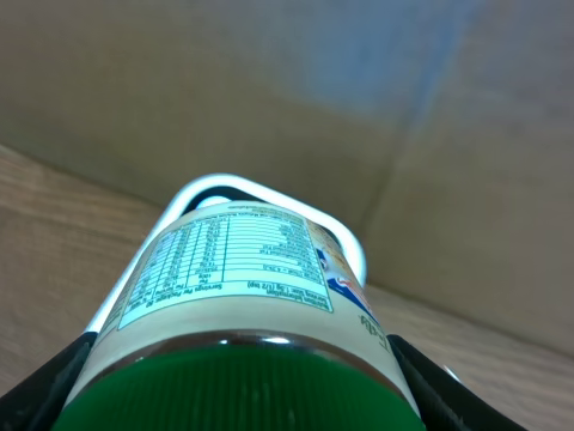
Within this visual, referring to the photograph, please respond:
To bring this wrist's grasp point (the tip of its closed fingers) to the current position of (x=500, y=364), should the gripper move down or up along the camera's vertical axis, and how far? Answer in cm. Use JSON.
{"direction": "down", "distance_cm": 4.9}

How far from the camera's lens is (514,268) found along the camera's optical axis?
216mm

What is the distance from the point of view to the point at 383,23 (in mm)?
149

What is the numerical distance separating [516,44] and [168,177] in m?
0.204

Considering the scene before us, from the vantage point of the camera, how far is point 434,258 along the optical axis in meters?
0.230

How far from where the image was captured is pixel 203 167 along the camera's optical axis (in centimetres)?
24.2

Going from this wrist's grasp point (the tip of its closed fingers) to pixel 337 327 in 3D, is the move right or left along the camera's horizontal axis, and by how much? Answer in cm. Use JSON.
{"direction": "right", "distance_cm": 1.8}

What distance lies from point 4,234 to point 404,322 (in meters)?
0.264

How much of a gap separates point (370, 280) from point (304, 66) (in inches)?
5.69

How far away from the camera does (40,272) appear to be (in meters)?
0.227

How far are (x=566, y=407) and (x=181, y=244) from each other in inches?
9.16

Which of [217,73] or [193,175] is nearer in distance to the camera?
[217,73]

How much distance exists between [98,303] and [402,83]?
0.199 metres

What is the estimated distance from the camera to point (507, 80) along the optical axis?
0.493 feet

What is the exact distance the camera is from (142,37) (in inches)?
7.37

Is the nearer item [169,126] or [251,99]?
[251,99]

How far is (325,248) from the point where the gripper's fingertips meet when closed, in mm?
32

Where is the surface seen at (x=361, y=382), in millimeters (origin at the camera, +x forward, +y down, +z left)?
(63, 26, -12)

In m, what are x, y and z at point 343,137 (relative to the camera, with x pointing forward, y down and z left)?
(0.191, -0.038, -0.027)

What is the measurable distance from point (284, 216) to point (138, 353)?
0.053 metres

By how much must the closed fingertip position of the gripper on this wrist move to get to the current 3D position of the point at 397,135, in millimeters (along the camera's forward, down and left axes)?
(87, -71, -59)

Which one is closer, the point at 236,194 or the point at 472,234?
the point at 236,194

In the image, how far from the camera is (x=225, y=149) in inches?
8.81

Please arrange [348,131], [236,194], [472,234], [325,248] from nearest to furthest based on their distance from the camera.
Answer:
1. [325,248]
2. [236,194]
3. [348,131]
4. [472,234]

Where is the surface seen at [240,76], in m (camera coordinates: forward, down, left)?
(0.185, -0.067, 0.022)

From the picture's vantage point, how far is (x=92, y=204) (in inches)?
10.53

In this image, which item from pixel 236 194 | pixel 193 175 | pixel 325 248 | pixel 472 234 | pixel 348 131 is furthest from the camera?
pixel 193 175
